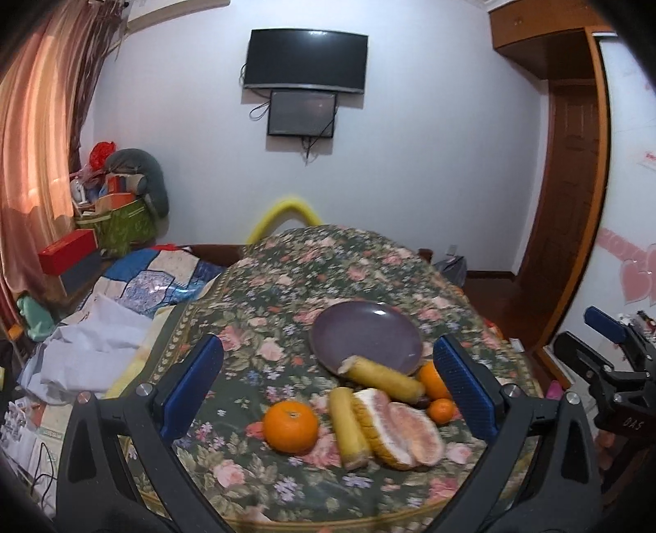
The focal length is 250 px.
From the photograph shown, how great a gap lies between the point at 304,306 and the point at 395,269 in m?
0.322

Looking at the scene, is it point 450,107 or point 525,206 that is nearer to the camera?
point 450,107

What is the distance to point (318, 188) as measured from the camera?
5.140ft

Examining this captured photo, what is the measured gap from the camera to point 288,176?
1.513 meters

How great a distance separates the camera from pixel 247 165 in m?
1.451

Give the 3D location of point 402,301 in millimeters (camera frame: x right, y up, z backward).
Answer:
(171, -87, -564)

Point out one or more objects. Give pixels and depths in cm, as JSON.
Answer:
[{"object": "patchwork quilt", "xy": [156, 279], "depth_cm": 80.6}, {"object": "purple plate", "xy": [366, 338], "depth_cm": 42.9}, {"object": "small tangerine", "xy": [441, 410], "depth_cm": 26.3}, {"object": "peeled pomelo", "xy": [400, 426], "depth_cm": 24.2}, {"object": "floral-clothed table", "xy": [287, 279], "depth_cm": 63.6}]

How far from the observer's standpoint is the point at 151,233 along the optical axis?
1423 mm

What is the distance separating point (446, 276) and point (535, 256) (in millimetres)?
1100

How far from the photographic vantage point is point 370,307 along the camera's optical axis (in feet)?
1.587

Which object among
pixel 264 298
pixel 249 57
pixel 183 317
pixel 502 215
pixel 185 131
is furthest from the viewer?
pixel 502 215

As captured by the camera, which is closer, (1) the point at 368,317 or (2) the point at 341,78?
(1) the point at 368,317

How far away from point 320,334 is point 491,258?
7.100 feet

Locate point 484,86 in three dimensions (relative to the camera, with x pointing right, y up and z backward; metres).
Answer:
(1.179, 1.351, -1.284)

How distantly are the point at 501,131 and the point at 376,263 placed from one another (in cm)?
176.2

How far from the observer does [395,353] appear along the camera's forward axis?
1.302ft

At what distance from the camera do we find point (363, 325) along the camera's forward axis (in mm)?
453

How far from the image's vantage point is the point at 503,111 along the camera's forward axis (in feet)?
4.495
